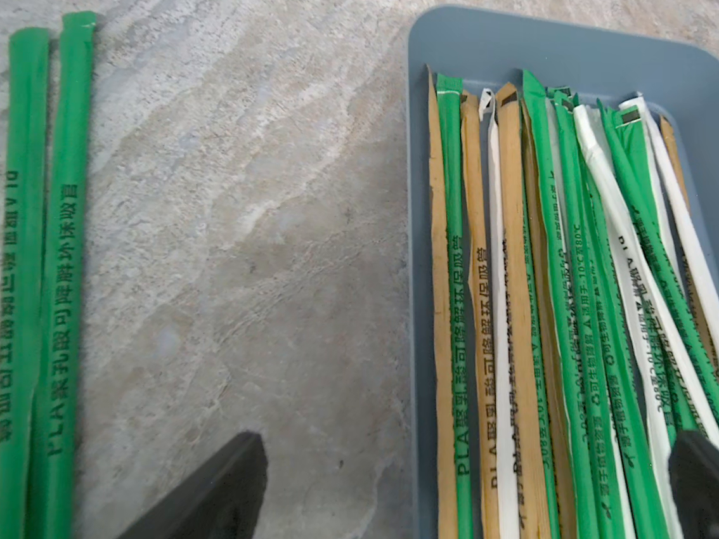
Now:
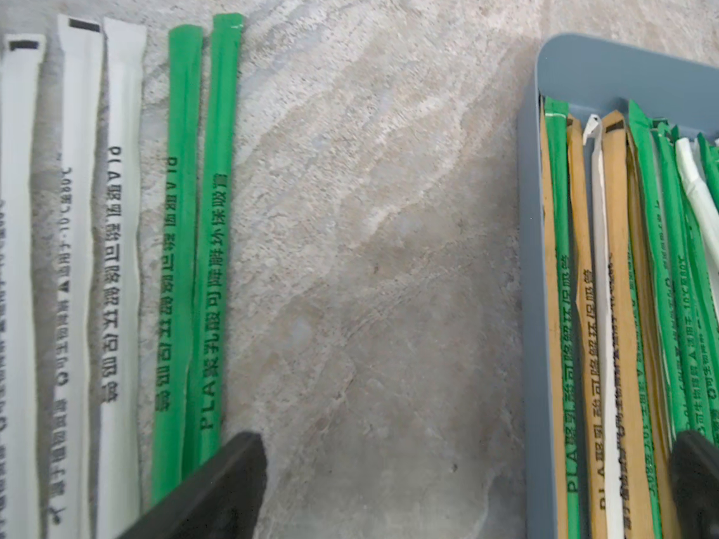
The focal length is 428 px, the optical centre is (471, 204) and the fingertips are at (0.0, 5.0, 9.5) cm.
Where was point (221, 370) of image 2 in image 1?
[74, 391]
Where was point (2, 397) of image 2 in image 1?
out of view
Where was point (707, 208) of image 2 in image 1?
[605, 175]
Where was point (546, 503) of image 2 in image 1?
[429, 489]
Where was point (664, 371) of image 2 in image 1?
[557, 342]
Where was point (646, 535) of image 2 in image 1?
[539, 509]
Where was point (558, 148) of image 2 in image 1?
[451, 126]
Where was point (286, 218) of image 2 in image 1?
[150, 224]
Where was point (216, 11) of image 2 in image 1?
[66, 11]
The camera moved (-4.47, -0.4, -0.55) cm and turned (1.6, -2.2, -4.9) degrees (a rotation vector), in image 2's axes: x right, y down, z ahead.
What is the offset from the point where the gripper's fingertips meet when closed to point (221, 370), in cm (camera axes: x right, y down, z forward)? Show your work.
Match in image 1: (74, 391)
Lens distortion: small
Corrected for the turn = (74, 391) rotated by (-1.6, 2.2, 4.9) degrees = (85, 365)
Shift in x = 85 − 221 = -136 px
Pixels from centre = 85 − 471 = -386 px
Depth = (focal length × move right − pixels from centre × move ahead) ÷ shift = (428 × (-4.47) − (-386) × (-0.55)) ÷ (-136) = (-1913.16 − 212.3) ÷ (-136) = -2125.46 ÷ (-136) = 15.6 cm
Right of the camera ≈ -9.1 cm
Down from the camera ≈ 5.7 cm
From the fingertips = (right, down, depth) − fingertips = (-9.1, 5.7, 15.6) − (0.0, 5.0, 9.5) = (-9.1, 0.7, 6.1) cm
Between the fingers? no
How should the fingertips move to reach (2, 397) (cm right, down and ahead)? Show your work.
Match in image 1: out of view, so can't triangulate
Depth by eye ≈ 13.7 cm
Right of the camera ≈ -15.1 cm
Down from the camera ≈ 5.8 cm
From the fingertips = (right, down, depth) − fingertips = (-15.1, 5.8, 13.7) − (0.0, 5.0, 9.5) = (-15.1, 0.8, 4.2) cm
Between the fingers? no
